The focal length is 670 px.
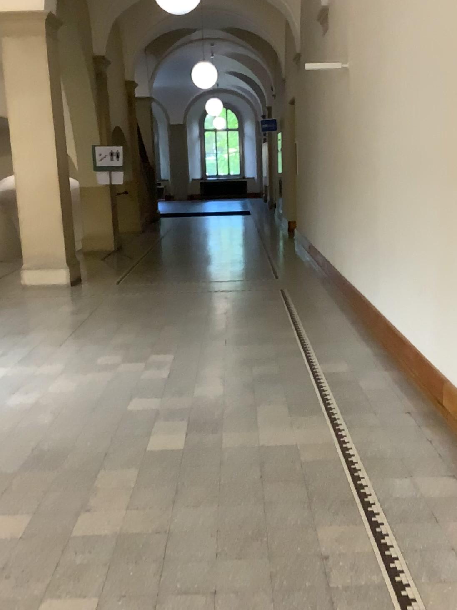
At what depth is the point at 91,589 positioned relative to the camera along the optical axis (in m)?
2.39

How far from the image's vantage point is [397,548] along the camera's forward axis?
99.8 inches

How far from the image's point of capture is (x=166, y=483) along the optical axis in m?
3.15

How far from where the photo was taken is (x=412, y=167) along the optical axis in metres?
4.33

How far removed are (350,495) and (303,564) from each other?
569 millimetres

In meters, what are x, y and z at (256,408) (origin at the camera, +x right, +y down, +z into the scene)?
(0.17, 0.63, 4.07)

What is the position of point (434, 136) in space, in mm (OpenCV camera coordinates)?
(1201, -983, 3834)

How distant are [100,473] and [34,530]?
53 cm

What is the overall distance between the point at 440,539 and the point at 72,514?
1.53 meters

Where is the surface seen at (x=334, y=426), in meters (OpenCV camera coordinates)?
(0.60, 0.68, 3.73)

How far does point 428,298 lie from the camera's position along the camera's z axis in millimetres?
4106

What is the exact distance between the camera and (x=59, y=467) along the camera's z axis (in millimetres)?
3355

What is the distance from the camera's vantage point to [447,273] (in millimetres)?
3712

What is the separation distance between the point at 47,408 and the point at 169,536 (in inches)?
68.5

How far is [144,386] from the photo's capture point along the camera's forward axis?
4515 mm

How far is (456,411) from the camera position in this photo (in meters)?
3.49
